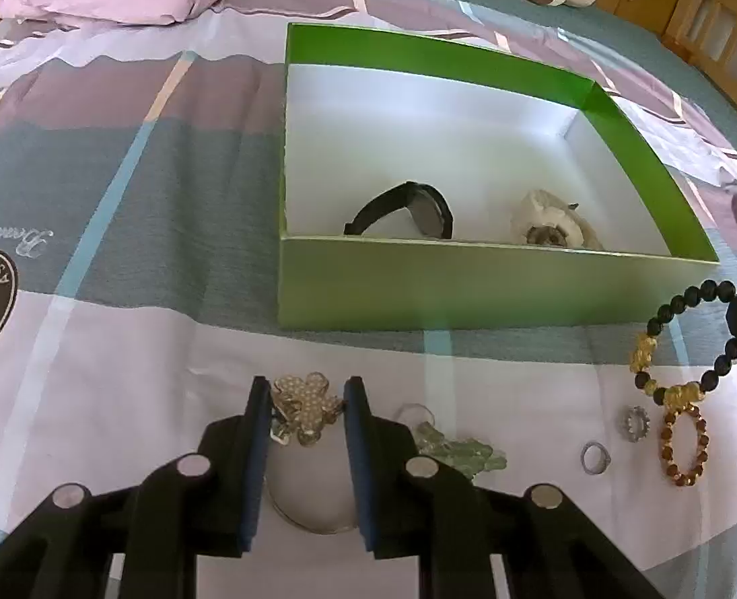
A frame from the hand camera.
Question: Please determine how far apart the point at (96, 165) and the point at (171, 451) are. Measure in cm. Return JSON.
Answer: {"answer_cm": 21}

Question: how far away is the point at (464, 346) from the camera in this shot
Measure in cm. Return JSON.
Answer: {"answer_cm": 22}

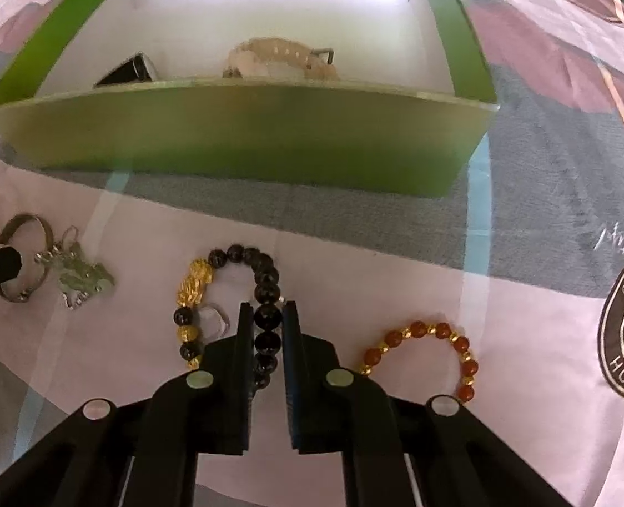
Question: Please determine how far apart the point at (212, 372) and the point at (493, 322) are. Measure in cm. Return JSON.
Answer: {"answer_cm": 14}

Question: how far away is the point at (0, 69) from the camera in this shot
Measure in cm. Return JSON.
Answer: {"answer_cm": 24}

